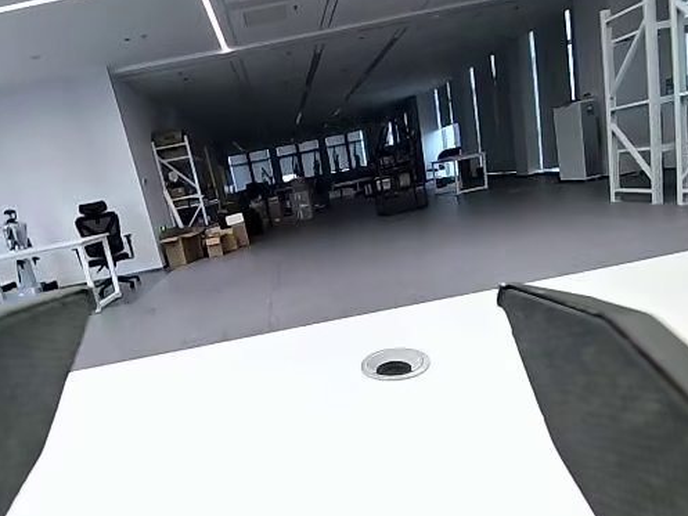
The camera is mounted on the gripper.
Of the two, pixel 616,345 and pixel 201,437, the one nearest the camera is pixel 616,345.
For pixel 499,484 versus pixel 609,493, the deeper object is pixel 499,484.
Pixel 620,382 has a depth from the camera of 0.061 m.
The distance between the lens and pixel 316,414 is 0.348 m.
